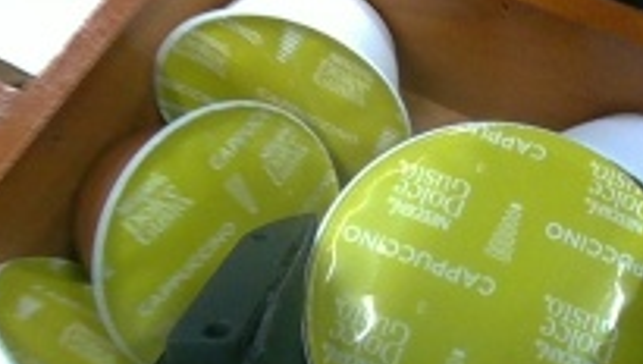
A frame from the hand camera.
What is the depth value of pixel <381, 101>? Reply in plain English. I'd estimate 13.2 centimeters.
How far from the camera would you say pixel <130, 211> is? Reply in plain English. Depth: 11.6 centimeters.
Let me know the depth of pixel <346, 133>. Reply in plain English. Looks like 14.0 centimeters.
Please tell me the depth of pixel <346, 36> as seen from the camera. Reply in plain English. 13.7 centimeters from the camera.
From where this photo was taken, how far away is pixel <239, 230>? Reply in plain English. About 12.8 centimeters from the camera.
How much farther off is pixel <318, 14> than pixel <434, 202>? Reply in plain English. Estimated 5.5 centimeters.
